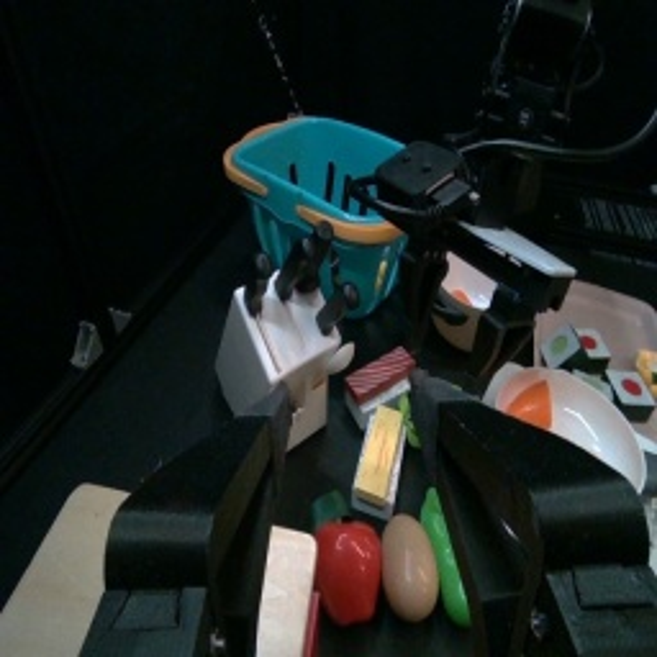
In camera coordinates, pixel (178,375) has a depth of 45 cm.
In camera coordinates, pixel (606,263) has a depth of 64 cm.
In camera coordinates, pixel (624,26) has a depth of 66 cm.
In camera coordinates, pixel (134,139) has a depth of 46 cm.
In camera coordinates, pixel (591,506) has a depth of 7 cm.
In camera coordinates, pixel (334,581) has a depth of 28 cm.
